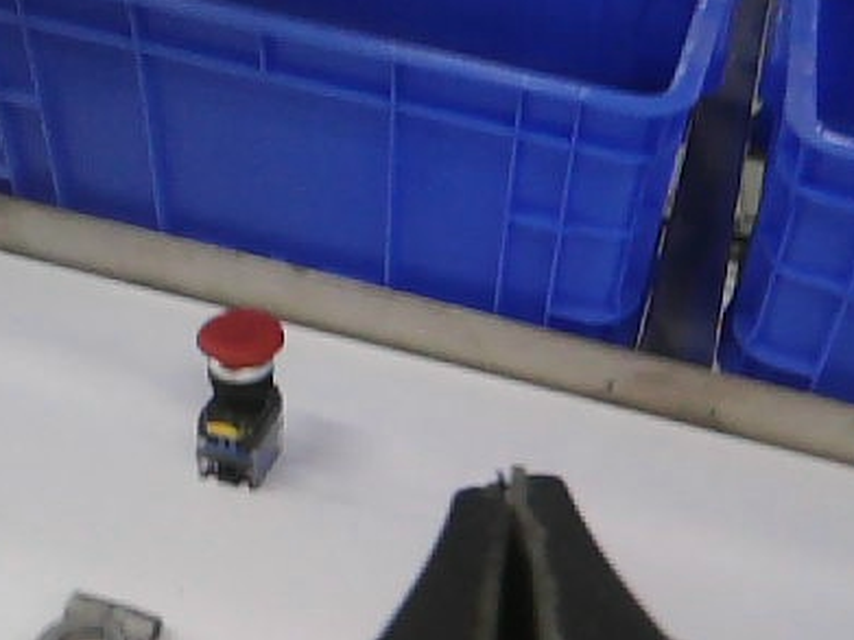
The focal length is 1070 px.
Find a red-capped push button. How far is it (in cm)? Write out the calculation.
Location: (239, 339)
Opposite edges: (197, 339), (282, 339)
Apparent size = 282 - 197 = 85 px
Actual size: about 3.7 cm
Depth = focal length * actual size / apparent size = 1070 * 3.7 / 85 = 46.6 cm
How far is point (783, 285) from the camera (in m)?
0.546
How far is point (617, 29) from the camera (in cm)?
80.8
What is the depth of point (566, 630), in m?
0.083
